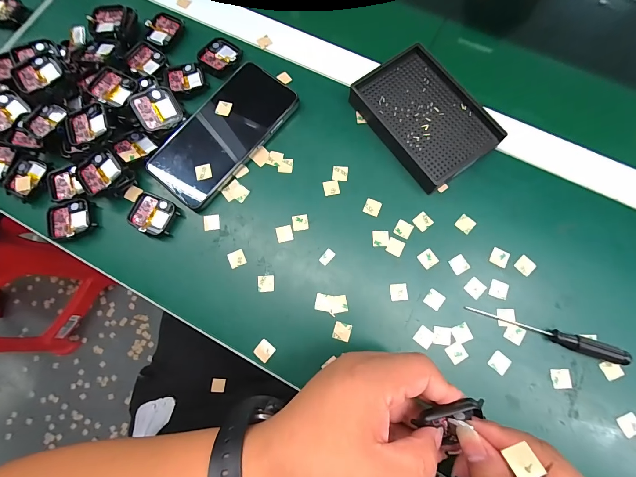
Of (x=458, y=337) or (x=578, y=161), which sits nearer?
(x=458, y=337)

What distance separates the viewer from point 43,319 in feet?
3.35

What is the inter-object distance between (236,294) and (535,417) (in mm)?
282

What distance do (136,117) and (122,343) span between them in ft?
3.09

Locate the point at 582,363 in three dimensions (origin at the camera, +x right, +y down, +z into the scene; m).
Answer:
(0.231, 0.109, 0.270)

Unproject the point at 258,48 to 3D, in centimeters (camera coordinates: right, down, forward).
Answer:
(-6.9, -22.0, 35.7)

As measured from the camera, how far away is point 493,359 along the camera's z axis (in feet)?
0.90

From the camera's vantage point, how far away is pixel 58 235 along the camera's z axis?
1.005 feet

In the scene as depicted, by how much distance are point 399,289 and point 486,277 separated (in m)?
0.08

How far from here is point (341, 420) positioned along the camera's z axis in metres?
0.17

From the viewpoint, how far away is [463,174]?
31.5cm

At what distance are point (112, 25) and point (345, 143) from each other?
0.29 m

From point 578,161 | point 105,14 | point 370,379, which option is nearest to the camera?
point 370,379

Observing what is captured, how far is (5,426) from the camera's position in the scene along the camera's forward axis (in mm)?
941

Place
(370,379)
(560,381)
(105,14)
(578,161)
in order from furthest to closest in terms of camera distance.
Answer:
(105,14), (578,161), (560,381), (370,379)

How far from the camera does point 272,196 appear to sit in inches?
12.48

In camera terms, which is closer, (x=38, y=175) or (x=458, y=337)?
(x=458, y=337)

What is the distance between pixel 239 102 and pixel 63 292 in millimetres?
1101

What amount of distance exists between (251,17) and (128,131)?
7.89 inches

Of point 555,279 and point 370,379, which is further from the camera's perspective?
point 555,279

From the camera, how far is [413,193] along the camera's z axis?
1.024 feet

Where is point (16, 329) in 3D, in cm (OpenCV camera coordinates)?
(-97.2, 29.4, 99.5)

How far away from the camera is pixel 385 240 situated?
30.1cm
